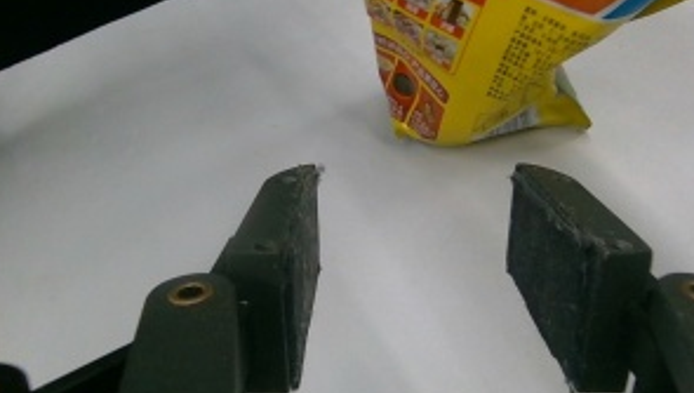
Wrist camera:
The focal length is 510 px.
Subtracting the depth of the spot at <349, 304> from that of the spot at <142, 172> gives 7.0 cm.
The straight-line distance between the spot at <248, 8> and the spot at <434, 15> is 21.3 cm.
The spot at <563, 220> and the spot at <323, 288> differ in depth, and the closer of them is the spot at <563, 220>.
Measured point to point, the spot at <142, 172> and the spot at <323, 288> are 12.9 cm apart.
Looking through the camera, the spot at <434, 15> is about 18.8 cm away.
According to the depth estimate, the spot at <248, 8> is 36.3 cm from the camera.
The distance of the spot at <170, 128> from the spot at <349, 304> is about 15.9 cm.
